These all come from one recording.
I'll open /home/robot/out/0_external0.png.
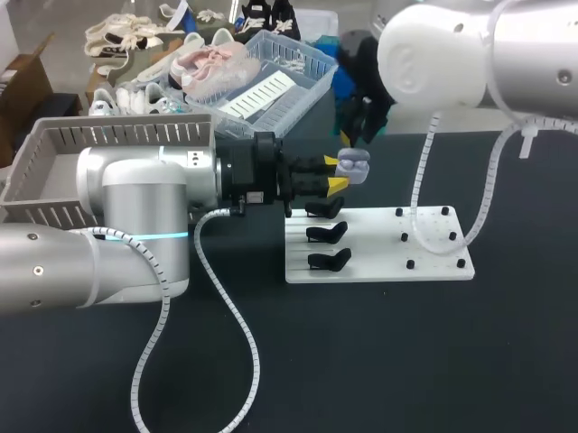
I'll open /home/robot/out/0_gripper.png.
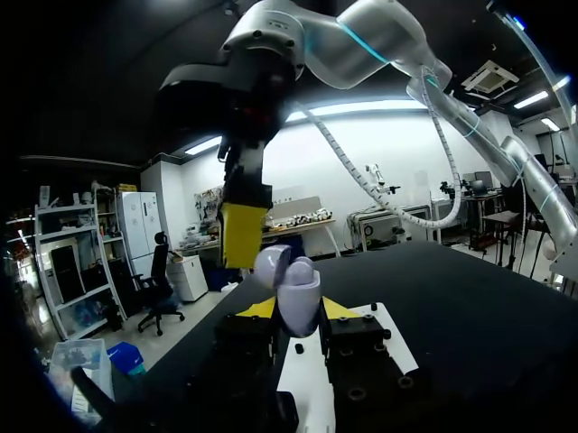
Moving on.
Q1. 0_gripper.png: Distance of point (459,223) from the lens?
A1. It's 2.9 meters away.

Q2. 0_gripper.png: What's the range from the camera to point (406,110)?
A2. Its depth is about 2.7 meters.

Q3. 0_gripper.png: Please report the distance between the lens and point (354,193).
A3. Approximately 3.0 meters.

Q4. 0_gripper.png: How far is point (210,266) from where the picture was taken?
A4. 3.0 meters.

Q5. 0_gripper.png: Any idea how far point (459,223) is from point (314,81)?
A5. That's roughly 3.8 meters.

